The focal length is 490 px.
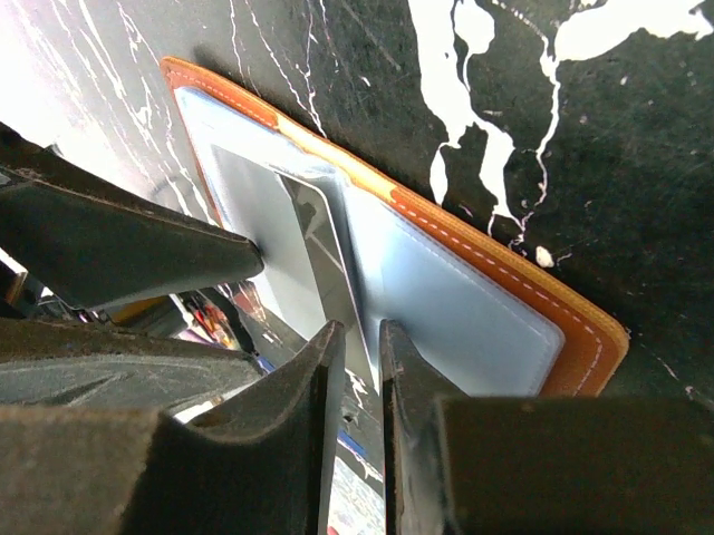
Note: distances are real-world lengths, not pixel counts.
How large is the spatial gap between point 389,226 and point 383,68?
36 mm

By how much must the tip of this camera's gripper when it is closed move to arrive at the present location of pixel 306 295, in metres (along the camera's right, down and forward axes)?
(-0.018, -0.009, 0.021)

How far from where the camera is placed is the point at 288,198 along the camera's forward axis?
136 mm

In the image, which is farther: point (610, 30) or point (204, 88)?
point (204, 88)

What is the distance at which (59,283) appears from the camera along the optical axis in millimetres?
170

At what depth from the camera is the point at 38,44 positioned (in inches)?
12.40

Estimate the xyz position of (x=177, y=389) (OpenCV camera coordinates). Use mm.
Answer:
(-53, 36, 145)

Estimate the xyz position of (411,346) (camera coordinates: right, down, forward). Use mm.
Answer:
(13, 19, 115)

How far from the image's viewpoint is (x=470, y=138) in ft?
0.290

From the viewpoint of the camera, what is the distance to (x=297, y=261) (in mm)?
159

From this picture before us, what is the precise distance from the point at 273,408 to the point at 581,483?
0.058 metres

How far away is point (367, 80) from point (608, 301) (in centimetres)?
6.5

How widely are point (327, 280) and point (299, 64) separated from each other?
0.206 feet

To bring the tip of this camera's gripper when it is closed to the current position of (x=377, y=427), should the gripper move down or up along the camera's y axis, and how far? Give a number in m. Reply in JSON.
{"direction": "down", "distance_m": 0.061}

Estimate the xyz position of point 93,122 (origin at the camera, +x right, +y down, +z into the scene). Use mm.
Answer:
(-174, -96, 328)

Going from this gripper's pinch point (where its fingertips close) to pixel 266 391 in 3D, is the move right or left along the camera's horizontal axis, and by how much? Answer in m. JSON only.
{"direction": "left", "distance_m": 0.017}

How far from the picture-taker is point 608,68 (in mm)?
63

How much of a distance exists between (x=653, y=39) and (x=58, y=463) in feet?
0.241

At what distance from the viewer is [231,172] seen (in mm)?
157

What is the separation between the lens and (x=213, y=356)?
14.0 cm

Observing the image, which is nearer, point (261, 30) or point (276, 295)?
point (261, 30)

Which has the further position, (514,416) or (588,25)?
(588,25)

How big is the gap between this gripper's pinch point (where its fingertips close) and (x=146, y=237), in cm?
7.6

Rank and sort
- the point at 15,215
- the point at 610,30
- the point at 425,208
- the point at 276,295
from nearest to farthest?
the point at 610,30 → the point at 425,208 → the point at 15,215 → the point at 276,295

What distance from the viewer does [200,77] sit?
0.153 meters

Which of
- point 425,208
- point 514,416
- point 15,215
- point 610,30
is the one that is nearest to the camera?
point 514,416

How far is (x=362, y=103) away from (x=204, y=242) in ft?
0.279
